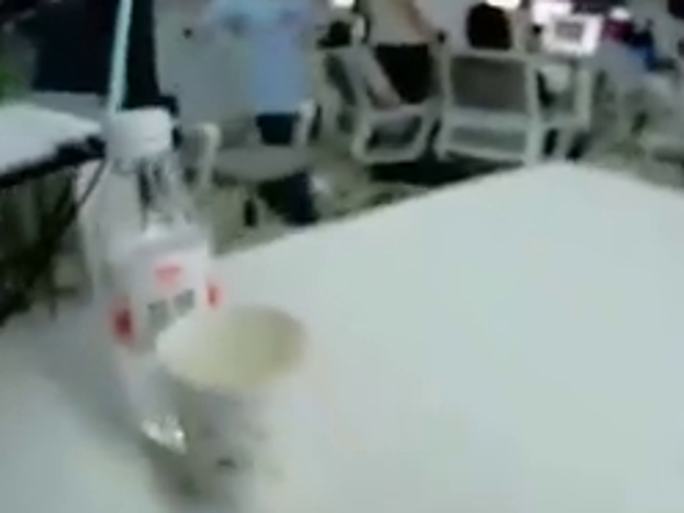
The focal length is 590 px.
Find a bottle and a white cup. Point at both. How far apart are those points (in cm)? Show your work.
Bottle: at (150, 238), depth ≈ 26.1 cm
White cup: at (230, 357), depth ≈ 27.2 cm
Gap across the image ≈ 6.6 cm
Depth gap = 27.2 − 26.1 = 1.1 cm
Straight-line distance = √(gap across the image² + depth gap²) = √(6.6² + 1.1²) = 6.7 cm
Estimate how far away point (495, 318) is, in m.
0.438
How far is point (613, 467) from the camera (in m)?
0.287
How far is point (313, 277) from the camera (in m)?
0.518
